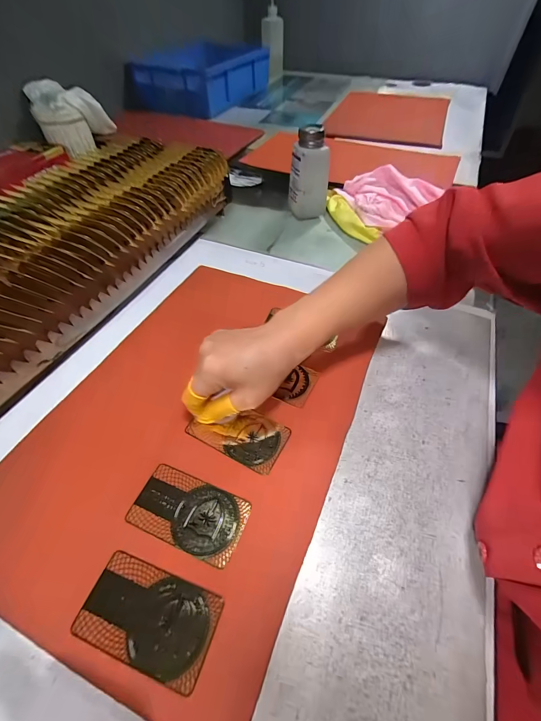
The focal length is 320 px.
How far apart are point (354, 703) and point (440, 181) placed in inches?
33.70

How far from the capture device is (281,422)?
294 mm

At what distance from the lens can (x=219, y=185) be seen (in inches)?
20.42

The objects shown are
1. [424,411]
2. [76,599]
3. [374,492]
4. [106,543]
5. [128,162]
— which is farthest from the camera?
[128,162]

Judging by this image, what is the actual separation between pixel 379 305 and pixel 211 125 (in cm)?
76.9

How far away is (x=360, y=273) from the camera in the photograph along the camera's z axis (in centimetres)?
28.0

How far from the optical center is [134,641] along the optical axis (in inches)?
7.81

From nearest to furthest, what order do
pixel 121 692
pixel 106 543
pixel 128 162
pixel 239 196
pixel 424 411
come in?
pixel 121 692
pixel 106 543
pixel 424 411
pixel 128 162
pixel 239 196

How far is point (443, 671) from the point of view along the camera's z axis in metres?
0.196

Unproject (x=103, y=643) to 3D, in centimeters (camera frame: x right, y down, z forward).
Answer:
(-10.2, 17.3, 19.7)

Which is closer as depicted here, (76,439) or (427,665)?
(427,665)

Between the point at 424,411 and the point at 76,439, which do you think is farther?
the point at 424,411

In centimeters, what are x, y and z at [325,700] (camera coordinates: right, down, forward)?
(3.2, 19.8, 18.8)

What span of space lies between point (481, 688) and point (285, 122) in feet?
3.593

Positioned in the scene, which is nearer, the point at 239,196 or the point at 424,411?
the point at 424,411

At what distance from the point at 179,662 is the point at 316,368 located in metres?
0.244

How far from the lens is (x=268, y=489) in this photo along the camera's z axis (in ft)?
0.852

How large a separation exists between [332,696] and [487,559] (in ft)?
0.401

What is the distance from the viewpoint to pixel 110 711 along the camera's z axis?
184mm

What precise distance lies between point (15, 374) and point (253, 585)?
0.919ft

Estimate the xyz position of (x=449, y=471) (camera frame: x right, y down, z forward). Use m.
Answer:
(0.152, 0.094, 0.274)

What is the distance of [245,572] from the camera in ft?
0.737

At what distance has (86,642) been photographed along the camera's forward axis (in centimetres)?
19.7
